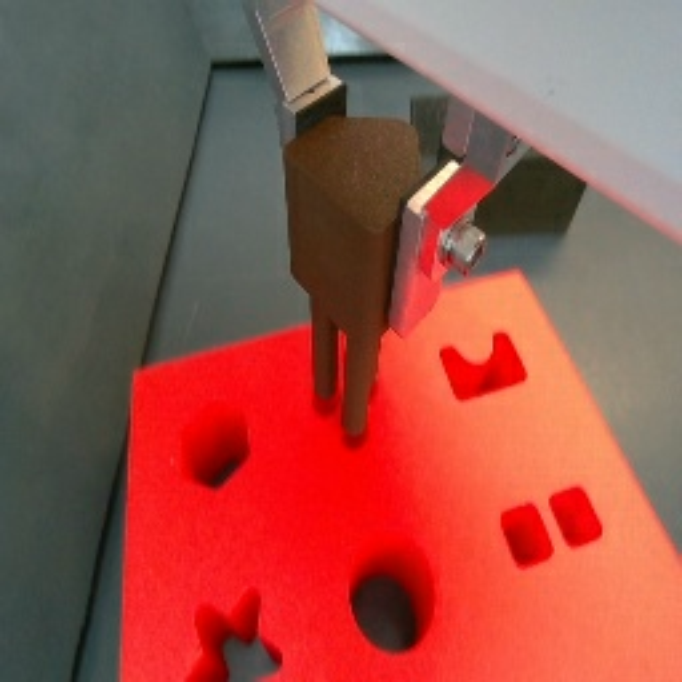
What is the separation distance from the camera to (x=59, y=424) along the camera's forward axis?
0.740 feet

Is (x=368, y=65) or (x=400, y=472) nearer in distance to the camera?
(x=400, y=472)

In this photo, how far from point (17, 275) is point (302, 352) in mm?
165

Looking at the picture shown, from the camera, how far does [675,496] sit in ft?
0.787

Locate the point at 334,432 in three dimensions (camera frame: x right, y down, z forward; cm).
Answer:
(0.1, 3.3, 20.5)

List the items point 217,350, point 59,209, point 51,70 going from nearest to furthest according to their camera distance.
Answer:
1. point 217,350
2. point 59,209
3. point 51,70

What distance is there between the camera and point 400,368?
8.72 inches

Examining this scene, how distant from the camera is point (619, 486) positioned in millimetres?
191

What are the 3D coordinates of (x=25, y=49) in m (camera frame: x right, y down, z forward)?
(-0.210, -0.151, 0.283)

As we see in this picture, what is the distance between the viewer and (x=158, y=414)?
0.210 meters

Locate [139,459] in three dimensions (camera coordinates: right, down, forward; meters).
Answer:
(-0.092, 0.042, 0.199)

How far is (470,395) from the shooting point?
244 millimetres

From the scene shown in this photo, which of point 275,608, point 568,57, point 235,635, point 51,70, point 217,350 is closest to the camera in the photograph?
point 568,57

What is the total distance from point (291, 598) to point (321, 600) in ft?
0.039

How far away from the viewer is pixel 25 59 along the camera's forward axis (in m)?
0.280

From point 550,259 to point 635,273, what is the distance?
0.212 ft

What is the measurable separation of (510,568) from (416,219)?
0.129m

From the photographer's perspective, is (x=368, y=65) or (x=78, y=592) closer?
(x=78, y=592)

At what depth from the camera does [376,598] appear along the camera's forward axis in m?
0.211

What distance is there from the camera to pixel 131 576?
17.4 cm

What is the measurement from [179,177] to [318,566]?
0.949 feet

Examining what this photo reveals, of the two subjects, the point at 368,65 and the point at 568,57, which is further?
the point at 368,65

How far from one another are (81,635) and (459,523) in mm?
190
